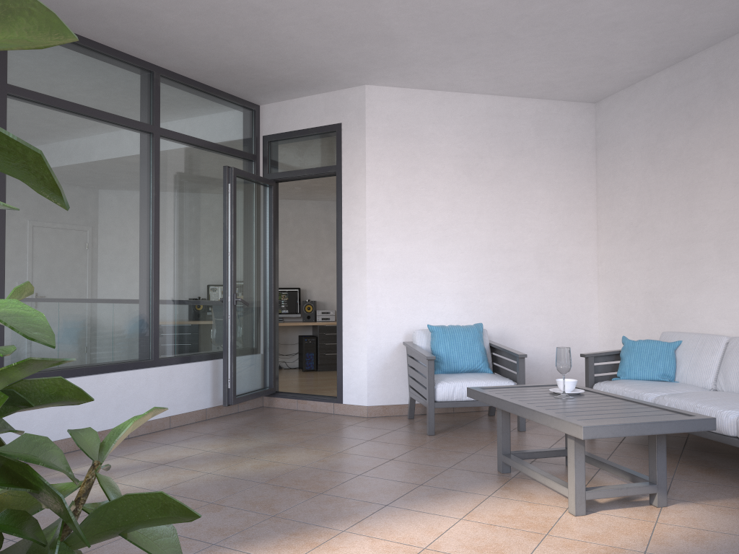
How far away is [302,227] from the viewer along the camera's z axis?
1031cm

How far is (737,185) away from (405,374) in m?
2.96

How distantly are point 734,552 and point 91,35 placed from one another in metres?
4.86

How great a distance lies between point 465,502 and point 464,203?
124 inches

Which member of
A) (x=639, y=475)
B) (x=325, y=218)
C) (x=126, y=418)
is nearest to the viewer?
(x=639, y=475)

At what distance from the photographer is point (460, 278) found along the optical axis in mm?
5778

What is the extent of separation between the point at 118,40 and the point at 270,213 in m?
2.01

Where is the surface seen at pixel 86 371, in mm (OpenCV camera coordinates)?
(-1993, 668, 4503)

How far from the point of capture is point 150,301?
16.5ft

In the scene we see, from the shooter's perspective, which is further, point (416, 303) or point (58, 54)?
point (416, 303)

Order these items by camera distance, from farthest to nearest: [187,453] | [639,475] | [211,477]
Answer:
[187,453] > [211,477] > [639,475]

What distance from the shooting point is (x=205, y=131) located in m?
5.59

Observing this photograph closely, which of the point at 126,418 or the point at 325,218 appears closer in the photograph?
the point at 126,418

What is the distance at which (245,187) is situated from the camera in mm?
5656

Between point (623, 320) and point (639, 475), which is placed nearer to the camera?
point (639, 475)

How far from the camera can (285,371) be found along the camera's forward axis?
983 centimetres

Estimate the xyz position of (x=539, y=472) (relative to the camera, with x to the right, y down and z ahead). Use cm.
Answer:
(90, 103, 339)

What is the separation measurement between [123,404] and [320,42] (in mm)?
3027

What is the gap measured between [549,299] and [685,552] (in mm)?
3542

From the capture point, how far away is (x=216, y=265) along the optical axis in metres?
5.68

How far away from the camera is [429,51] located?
485 centimetres

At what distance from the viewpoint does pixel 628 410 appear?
10.6 feet

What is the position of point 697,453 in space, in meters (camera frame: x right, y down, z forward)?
(2.17, 1.17, 4.23)
